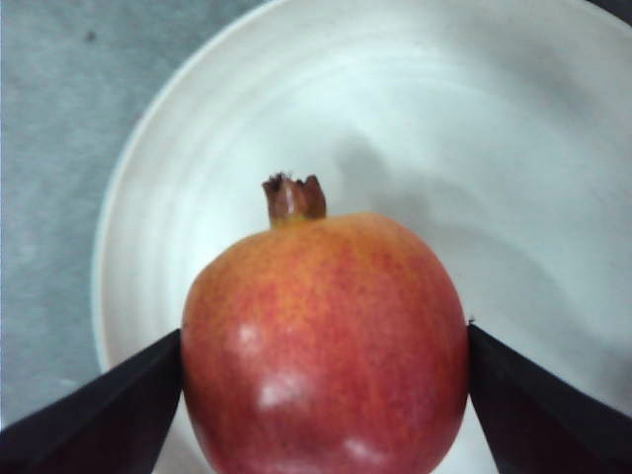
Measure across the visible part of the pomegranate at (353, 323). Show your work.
True size: about 6.5 cm
Edges: (183, 323), (464, 323)
Size in the image = 464 - 183 = 281 px
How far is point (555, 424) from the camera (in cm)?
7.4
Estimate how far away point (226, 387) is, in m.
0.09
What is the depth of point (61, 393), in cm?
19.7
